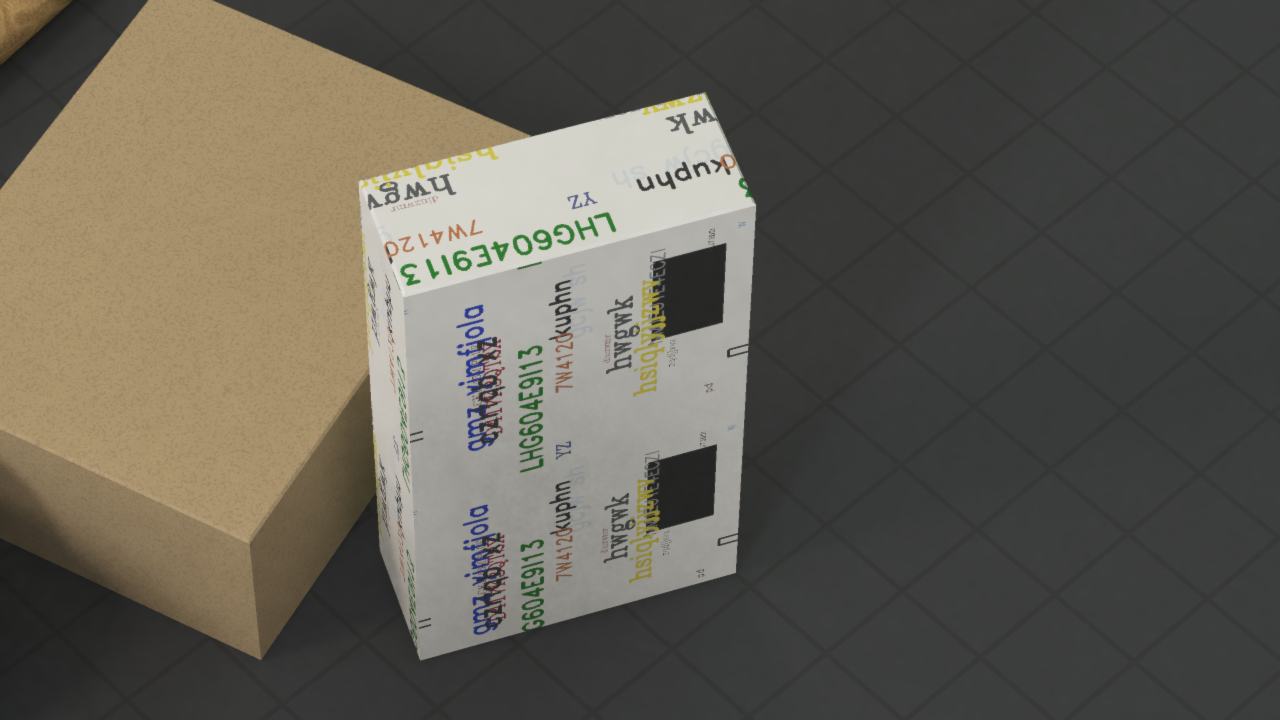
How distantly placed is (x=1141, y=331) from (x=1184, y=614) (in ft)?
0.34

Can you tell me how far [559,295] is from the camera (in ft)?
3.95

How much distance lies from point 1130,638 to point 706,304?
187mm

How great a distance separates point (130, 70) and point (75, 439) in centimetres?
13.4

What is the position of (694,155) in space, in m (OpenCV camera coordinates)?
(0.014, -0.054, 1.210)

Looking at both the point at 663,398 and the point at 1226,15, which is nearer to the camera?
the point at 663,398

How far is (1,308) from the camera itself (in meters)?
1.32

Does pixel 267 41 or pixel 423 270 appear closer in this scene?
pixel 423 270

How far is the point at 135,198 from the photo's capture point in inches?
52.91

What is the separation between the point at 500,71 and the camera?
145.4 centimetres

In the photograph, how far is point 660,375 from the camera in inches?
49.19

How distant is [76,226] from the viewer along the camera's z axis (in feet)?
4.39

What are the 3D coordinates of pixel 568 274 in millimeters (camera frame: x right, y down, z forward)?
(-19, -22, 1198)

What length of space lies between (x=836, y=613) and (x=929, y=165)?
0.555 feet

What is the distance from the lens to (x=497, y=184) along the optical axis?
47.38 inches

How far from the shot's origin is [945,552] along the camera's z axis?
1349 mm

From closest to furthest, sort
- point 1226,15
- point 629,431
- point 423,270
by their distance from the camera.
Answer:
point 423,270 < point 629,431 < point 1226,15
